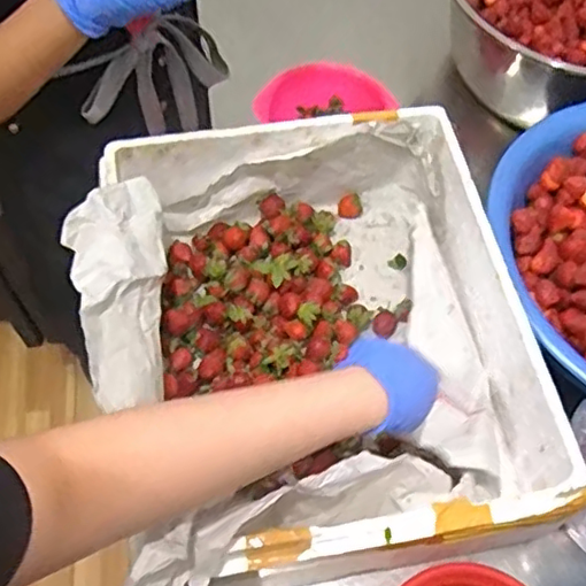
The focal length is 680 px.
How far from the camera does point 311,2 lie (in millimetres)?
1078

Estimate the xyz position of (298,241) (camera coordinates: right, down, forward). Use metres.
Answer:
(0.006, -0.051, 0.724)

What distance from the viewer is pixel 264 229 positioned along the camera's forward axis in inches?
28.82

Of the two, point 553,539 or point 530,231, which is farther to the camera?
point 530,231

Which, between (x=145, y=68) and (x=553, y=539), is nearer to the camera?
(x=553, y=539)

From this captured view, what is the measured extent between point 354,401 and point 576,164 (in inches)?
16.71

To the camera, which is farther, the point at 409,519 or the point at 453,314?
the point at 453,314

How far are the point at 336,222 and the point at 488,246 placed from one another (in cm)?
19.9

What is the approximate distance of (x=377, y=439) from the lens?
0.59 m

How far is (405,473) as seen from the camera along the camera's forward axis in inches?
21.52

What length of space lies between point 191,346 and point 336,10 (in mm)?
639

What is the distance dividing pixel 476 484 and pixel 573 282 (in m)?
0.22

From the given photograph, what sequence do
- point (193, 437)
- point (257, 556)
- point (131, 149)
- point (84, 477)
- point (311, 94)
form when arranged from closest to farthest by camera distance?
point (84, 477) < point (193, 437) < point (257, 556) < point (131, 149) < point (311, 94)

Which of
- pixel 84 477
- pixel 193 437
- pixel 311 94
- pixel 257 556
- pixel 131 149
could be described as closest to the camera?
pixel 84 477

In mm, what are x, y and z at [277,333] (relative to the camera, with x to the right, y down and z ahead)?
(-15, 43, 676)

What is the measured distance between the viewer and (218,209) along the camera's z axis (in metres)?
0.74

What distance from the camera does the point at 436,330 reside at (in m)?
0.62

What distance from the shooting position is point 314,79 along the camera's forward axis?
2.749 feet

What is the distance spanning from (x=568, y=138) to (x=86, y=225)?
496 mm

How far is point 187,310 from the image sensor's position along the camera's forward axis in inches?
26.74

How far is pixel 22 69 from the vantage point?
0.63m

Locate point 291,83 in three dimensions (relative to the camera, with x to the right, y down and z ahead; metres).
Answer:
(-0.001, -0.242, 0.834)

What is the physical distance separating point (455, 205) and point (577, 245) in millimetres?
126
